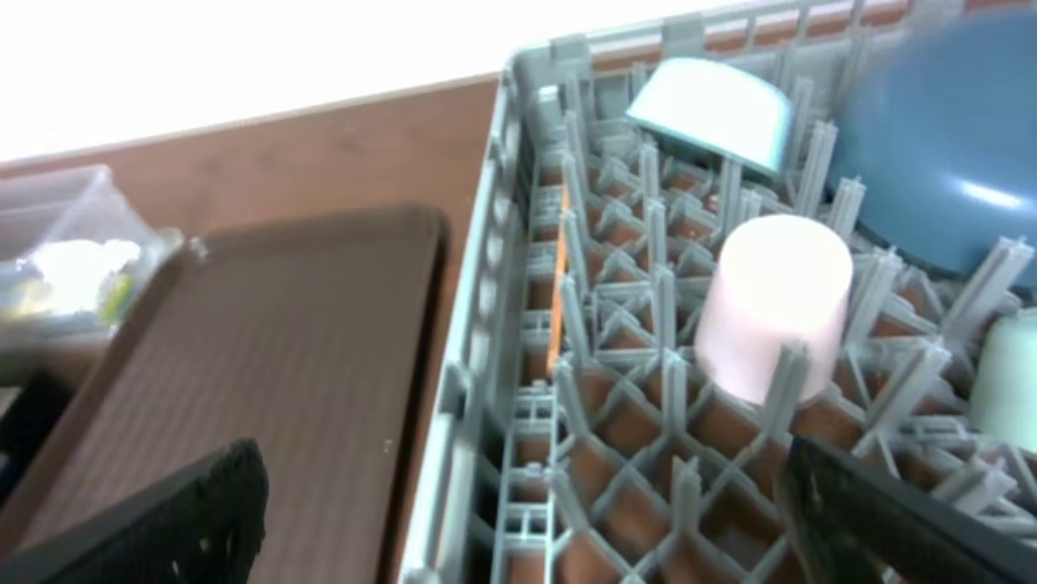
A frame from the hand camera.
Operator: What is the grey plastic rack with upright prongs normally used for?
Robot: It is normally used for holding washed dishes while they drain and dry.
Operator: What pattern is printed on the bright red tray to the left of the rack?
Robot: The tray there is dark brown, not bright red, and it has no obvious printed pattern.
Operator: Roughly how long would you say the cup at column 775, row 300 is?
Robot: 4 inches
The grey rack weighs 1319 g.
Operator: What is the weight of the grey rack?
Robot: 1319 g
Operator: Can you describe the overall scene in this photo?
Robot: A grey plastic dish rack holding a few upside-down cups and a large blue rounded item stands on a brown wooden surface. To its left are a dark brown tray and a clear plastic container or bag with something pale inside. Dark gripper fingers show at the bottom edge.
